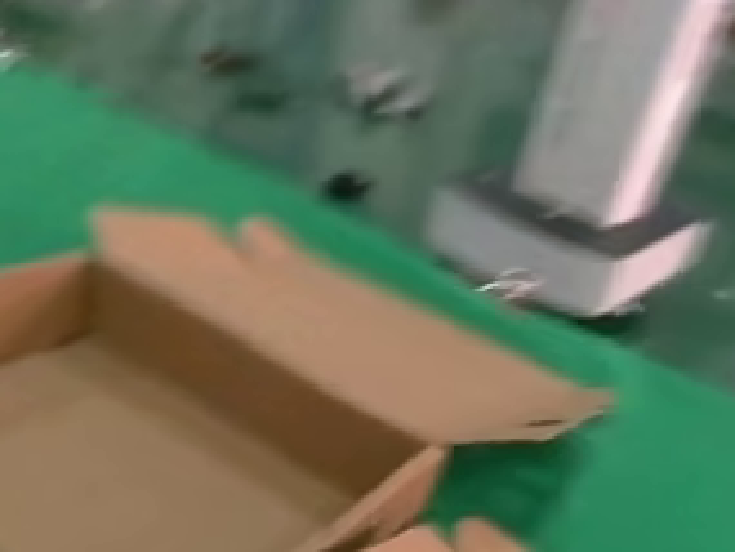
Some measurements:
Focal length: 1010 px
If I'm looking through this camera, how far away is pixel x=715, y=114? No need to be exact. ~5.6 m.
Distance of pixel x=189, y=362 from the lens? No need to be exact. ~0.6 m.
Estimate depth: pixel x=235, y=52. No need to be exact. ~4.4 m.
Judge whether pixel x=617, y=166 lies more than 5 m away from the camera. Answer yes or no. No.
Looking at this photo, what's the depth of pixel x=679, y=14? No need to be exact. ~2.4 m.
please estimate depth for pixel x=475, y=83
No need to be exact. ~4.9 m.
